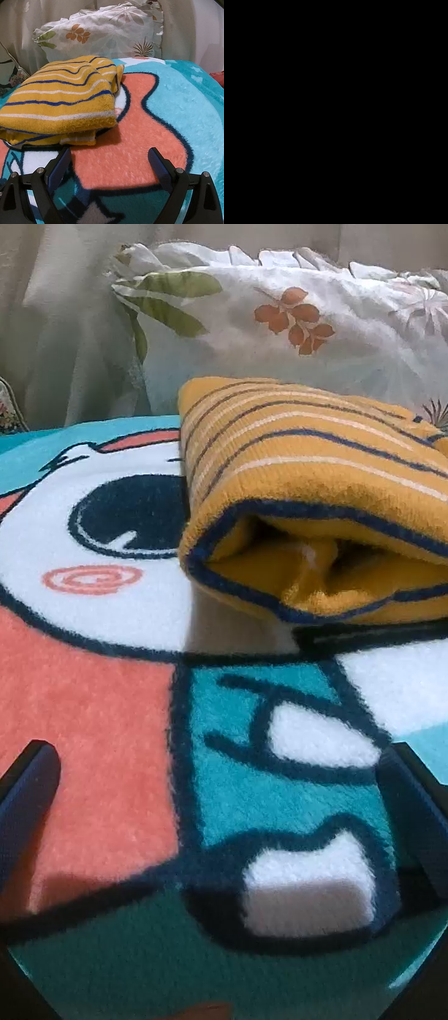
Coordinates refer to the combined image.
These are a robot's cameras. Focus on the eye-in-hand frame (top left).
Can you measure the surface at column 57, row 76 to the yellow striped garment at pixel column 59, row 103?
Around 6.3 centimetres

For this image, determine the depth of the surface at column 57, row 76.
Around 14.2 centimetres

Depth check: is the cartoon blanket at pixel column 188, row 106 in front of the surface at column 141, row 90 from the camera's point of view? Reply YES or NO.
YES

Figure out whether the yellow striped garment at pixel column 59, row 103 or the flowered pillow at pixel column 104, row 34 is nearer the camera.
The yellow striped garment

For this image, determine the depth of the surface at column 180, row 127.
Around 12.5 centimetres

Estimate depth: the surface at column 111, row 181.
Around 9.2 centimetres

